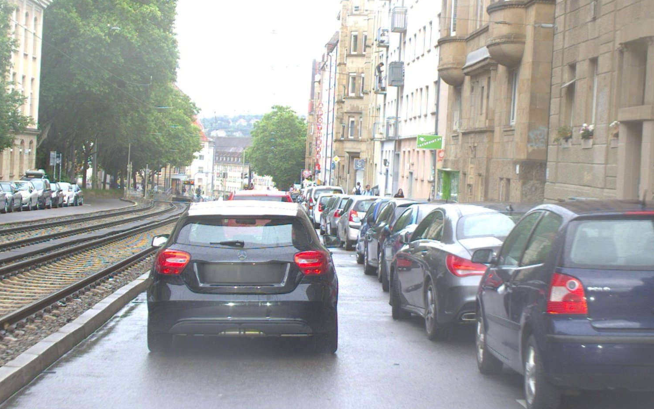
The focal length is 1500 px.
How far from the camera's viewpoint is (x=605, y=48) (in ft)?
102

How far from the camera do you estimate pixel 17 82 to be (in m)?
78.8

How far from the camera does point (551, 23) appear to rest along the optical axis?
38209 millimetres

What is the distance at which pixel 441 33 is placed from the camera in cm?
6488

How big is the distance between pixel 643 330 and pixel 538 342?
29.1 inches

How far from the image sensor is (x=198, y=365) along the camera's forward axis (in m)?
13.3

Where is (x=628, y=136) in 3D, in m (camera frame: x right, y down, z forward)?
(5.67, -1.27, 28.41)

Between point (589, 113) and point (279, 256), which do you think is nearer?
point (279, 256)

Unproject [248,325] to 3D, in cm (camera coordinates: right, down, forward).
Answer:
(-68, 105, 1312)

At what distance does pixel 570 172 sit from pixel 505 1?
8.88 meters

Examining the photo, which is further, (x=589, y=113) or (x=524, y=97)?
(x=524, y=97)

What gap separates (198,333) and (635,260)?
4.57 m

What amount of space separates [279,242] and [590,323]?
415 centimetres

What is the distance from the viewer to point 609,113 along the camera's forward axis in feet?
103

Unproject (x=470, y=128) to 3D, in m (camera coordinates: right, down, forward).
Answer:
(5.16, -2.72, 54.20)

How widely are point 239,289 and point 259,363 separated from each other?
2.24 feet

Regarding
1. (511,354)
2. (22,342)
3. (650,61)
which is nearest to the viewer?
(511,354)

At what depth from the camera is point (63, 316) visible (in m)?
17.3

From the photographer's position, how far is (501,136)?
145 ft

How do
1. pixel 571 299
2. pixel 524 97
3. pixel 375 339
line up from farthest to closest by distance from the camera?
pixel 524 97, pixel 375 339, pixel 571 299

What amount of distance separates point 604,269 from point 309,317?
3.88 m

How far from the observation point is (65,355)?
12.9 metres

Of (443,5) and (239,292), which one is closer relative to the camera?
(239,292)
